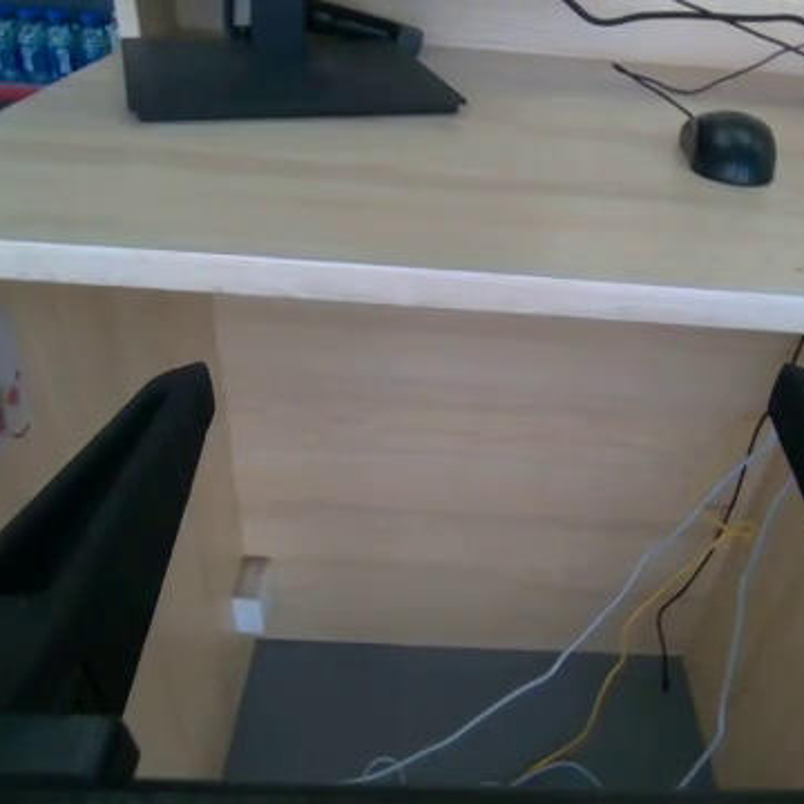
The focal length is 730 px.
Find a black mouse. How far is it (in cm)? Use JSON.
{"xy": [724, 141], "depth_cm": 43.4}
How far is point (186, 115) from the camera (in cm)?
45.7
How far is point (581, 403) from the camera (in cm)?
90.0
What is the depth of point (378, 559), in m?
1.092
